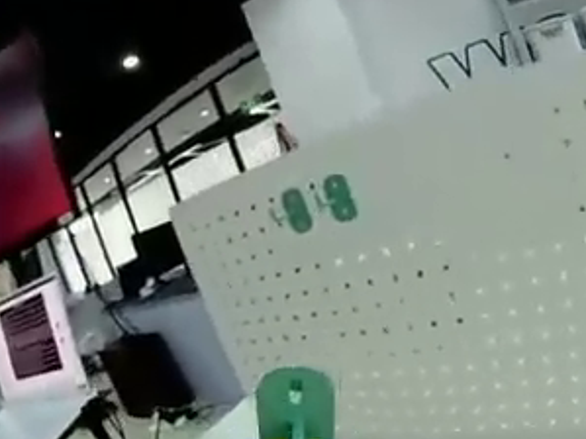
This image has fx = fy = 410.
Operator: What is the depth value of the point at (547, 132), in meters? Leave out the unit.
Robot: 0.268
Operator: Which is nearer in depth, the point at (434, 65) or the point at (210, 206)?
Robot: point at (210, 206)
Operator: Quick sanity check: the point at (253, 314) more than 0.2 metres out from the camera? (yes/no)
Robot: yes
